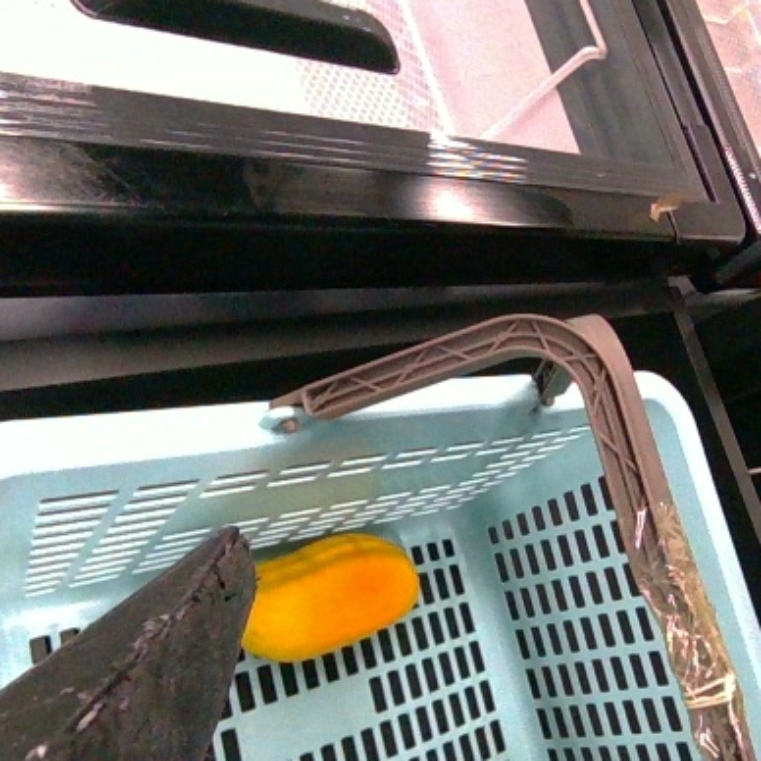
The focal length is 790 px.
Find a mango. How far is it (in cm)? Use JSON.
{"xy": [328, 597], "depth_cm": 44.1}
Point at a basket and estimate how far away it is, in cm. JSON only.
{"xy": [514, 561], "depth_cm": 55.6}
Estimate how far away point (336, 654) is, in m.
0.489
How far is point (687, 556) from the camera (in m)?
0.234
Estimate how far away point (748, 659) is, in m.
0.452
